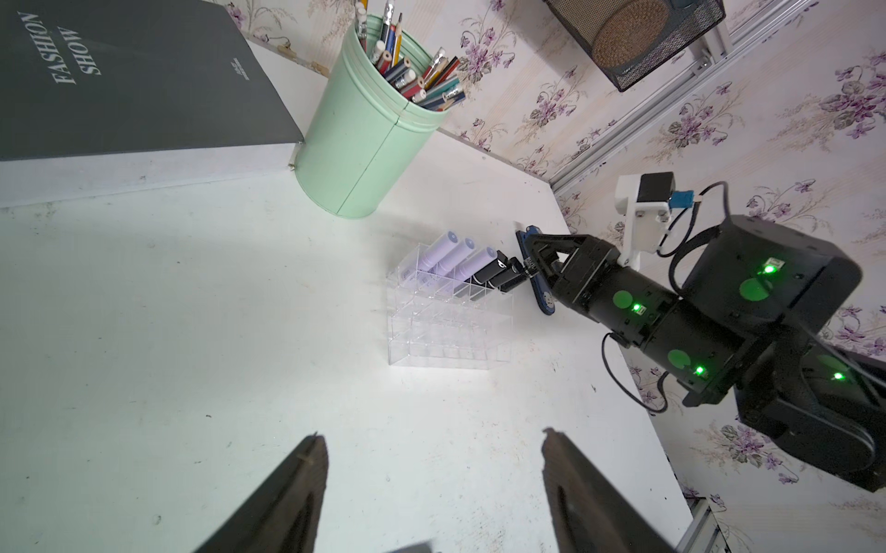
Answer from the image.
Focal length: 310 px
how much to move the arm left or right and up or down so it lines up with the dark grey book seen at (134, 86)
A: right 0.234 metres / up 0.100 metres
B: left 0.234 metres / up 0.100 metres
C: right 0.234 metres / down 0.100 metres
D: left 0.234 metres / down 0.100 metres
B
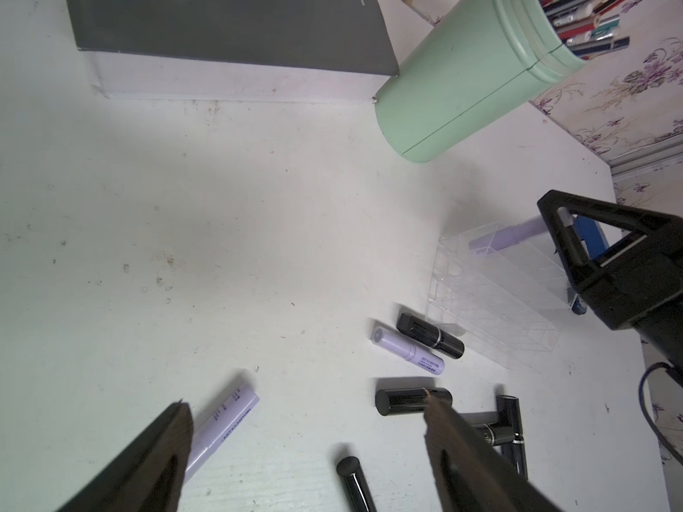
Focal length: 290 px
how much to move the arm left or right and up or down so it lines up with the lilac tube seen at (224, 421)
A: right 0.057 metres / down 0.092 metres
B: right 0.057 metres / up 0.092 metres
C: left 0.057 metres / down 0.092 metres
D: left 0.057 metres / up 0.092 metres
C
